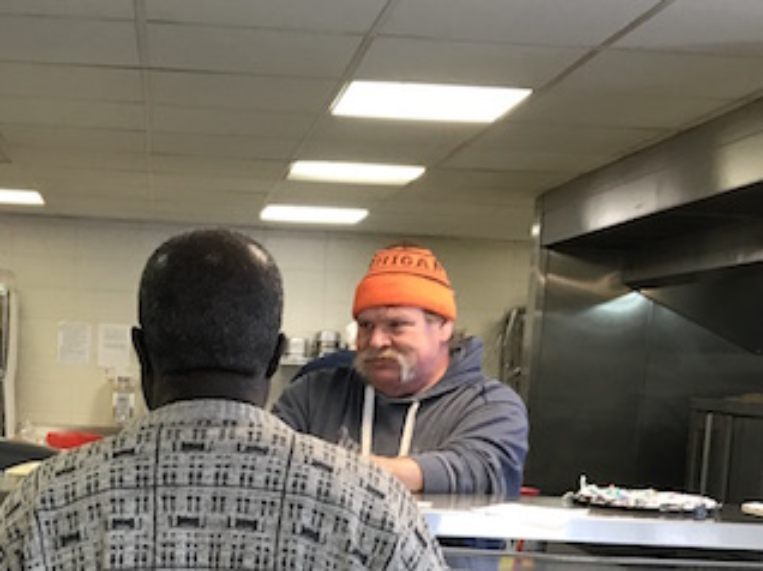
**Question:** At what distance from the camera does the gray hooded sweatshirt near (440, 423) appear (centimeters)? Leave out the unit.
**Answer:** 413.0

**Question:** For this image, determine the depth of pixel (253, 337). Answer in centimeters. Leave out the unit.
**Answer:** 263.1

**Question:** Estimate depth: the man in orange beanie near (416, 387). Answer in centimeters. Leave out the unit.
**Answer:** 416.8

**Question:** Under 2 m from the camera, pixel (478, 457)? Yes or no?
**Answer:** No.

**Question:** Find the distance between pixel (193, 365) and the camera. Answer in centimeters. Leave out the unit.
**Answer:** 263.9

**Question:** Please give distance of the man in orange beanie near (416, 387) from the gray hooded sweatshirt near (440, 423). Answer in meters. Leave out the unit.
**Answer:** 0.095

